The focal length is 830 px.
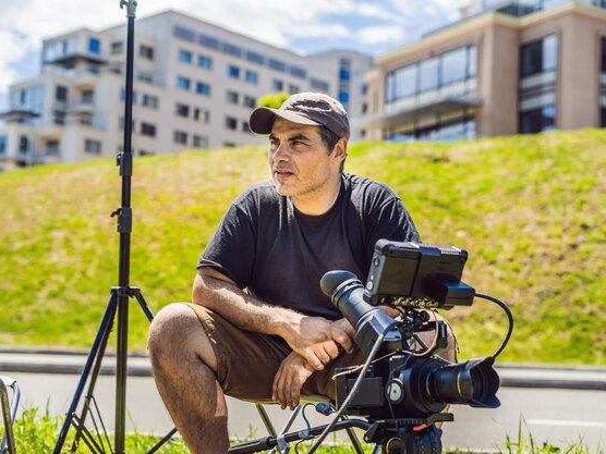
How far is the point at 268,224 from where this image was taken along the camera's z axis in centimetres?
333

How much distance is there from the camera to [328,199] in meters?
3.34

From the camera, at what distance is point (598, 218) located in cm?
1509

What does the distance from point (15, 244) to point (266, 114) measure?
15627 mm

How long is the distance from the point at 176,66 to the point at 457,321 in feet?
214

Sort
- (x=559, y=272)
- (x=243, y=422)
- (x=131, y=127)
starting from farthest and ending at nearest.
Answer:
(x=559, y=272)
(x=243, y=422)
(x=131, y=127)

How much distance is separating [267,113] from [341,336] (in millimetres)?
916

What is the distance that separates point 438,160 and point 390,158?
1.23 meters

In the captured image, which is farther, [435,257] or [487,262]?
[487,262]

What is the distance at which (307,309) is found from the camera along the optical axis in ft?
10.6

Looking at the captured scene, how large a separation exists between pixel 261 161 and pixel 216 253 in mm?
18439

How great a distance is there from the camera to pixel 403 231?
3208mm

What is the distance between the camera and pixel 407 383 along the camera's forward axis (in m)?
2.27

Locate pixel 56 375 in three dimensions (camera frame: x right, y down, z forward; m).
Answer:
(-3.07, 1.84, 10.30)

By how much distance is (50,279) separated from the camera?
16.0m

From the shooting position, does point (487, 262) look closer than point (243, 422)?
No

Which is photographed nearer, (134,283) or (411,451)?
(411,451)

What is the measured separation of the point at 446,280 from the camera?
2.38m

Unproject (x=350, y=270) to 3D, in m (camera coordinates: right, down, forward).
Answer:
(0.19, 0.17, 3.25)

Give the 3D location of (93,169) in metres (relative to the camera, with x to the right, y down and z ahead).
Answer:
(-5.81, -1.60, 22.95)

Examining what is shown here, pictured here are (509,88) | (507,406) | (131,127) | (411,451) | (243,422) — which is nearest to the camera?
(411,451)

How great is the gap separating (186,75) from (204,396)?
7529 centimetres

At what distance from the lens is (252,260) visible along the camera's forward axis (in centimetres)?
331
